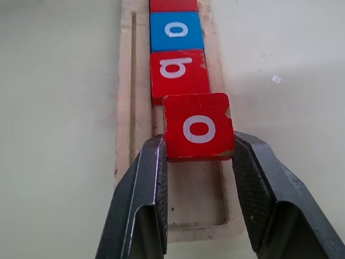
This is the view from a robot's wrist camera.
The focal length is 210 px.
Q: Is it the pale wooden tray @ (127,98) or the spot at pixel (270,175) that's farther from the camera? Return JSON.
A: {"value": "pale wooden tray @ (127,98)"}
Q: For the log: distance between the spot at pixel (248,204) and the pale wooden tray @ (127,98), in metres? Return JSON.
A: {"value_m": 0.081}
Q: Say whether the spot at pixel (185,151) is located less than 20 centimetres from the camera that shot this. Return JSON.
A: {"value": true}
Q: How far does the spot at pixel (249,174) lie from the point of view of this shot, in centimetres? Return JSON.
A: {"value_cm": 7.2}
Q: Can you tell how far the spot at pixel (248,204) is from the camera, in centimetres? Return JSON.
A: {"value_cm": 7.2}
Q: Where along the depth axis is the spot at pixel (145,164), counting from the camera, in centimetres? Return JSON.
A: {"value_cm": 7.0}
